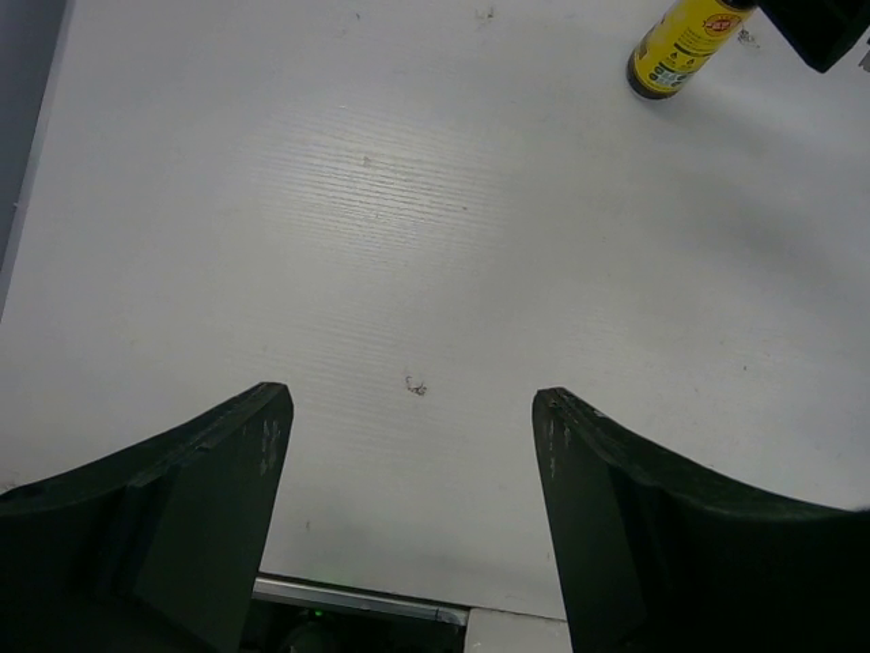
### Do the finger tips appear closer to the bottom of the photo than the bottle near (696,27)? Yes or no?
yes

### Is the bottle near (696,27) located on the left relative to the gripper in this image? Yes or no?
no

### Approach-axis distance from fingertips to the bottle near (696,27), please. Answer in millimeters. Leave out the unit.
253

